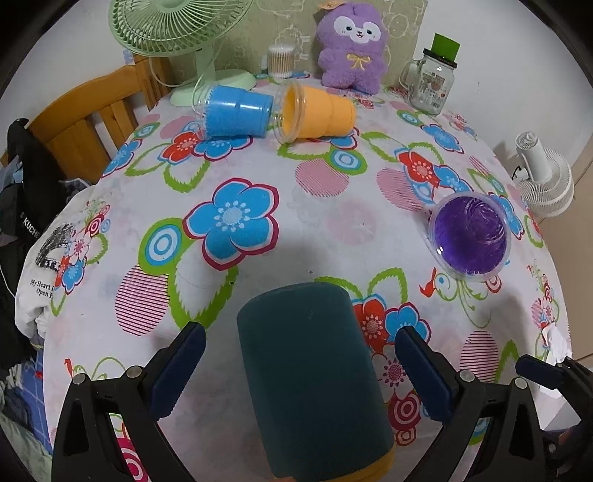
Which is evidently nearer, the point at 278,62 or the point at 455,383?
the point at 455,383

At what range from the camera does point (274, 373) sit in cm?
9.0

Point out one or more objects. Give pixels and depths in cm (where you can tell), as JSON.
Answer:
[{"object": "orange cup", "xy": [318, 111], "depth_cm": 19.9}, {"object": "white fan", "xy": [545, 182]}, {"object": "blue cup", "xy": [237, 111], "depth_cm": 20.3}, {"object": "dark teal cup", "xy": [311, 375], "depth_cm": 8.7}, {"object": "green lid", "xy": [445, 47]}, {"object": "green fan", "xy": [178, 29]}]

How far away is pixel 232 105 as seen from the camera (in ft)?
0.65

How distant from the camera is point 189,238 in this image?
0.580 ft

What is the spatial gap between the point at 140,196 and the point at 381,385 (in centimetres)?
28.5

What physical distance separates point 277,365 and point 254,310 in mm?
29

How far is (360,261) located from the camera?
176 mm

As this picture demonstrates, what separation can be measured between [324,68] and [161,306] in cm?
46.9

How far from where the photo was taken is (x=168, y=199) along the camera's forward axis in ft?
0.64

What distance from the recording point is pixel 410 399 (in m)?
0.13

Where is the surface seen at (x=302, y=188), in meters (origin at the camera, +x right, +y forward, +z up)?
(0.004, 0.208, 0.066)

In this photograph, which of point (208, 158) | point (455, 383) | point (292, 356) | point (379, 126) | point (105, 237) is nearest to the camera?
point (455, 383)

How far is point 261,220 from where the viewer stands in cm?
18.9

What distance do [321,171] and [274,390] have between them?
20.0cm

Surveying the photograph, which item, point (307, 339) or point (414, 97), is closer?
point (307, 339)

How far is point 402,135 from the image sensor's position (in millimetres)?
278

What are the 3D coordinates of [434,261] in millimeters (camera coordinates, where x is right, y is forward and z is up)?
(123, 180, -3)
